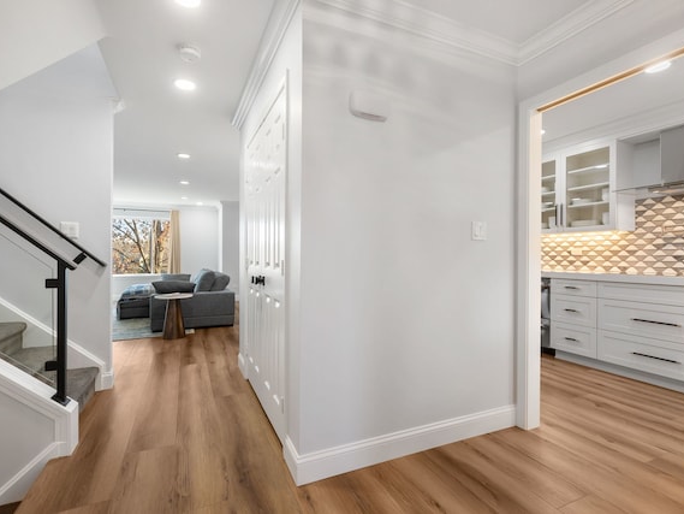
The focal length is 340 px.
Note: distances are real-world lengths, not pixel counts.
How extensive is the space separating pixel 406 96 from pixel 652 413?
283 centimetres

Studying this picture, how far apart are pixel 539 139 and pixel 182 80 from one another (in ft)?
8.63

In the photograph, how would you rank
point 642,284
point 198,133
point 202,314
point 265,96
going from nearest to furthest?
point 265,96 → point 642,284 → point 198,133 → point 202,314

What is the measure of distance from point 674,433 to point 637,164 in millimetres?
2737

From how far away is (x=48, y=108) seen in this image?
2.71 metres

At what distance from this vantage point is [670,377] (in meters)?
2.98

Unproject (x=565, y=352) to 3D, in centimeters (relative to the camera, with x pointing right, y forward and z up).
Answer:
(245, 384, -104)

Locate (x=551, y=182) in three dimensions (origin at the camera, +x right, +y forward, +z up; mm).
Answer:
(2586, 4323, 925)

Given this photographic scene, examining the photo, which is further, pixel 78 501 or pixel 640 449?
pixel 640 449

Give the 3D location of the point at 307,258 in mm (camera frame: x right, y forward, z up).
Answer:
(-174, 1694, -5)

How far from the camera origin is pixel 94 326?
9.43 ft

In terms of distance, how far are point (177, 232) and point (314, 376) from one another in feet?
28.6

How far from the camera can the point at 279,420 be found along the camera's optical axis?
204 centimetres

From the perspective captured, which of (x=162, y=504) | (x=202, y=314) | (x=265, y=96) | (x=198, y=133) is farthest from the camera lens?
(x=202, y=314)

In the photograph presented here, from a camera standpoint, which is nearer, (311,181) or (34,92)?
(311,181)

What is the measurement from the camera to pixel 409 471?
1811 millimetres

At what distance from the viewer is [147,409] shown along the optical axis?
2510 millimetres

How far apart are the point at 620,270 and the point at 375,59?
361cm

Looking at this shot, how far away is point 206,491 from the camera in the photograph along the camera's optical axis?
1.63 metres

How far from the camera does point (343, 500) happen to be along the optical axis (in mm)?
1578

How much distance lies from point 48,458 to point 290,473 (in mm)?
1346

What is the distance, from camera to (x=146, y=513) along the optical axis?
58.2 inches

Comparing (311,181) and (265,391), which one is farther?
(265,391)
